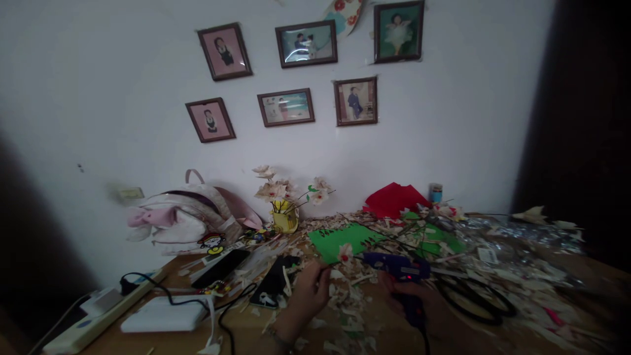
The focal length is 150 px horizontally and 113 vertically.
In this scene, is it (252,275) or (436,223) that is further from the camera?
(436,223)

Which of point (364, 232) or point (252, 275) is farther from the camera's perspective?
point (364, 232)

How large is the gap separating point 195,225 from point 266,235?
0.24 metres

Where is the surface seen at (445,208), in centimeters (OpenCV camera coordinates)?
(43.1, 14.6, 51.1)

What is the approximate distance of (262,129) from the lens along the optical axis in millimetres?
630

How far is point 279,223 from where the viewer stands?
61.3cm

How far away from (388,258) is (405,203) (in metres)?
0.54

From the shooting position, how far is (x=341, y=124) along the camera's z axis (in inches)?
23.65

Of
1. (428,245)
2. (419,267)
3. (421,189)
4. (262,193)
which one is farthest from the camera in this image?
(421,189)

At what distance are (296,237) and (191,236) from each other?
0.34 metres

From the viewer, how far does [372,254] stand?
0.792 ft

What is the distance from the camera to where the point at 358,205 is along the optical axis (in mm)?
703

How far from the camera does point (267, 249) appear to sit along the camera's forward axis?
530 millimetres

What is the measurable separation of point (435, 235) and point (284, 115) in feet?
2.52

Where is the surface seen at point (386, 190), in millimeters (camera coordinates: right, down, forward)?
(310, 84, 675)

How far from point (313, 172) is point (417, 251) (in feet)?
1.63

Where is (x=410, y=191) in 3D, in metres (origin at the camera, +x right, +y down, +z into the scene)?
(0.417, 0.094, 0.674)

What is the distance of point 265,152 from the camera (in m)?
0.66

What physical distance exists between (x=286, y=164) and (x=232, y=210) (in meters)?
0.40

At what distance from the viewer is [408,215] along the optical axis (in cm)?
61.4

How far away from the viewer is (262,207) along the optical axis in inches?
29.25

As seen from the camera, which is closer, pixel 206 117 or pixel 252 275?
pixel 252 275

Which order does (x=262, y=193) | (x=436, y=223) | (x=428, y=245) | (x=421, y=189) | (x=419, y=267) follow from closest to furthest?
(x=419, y=267), (x=262, y=193), (x=428, y=245), (x=436, y=223), (x=421, y=189)
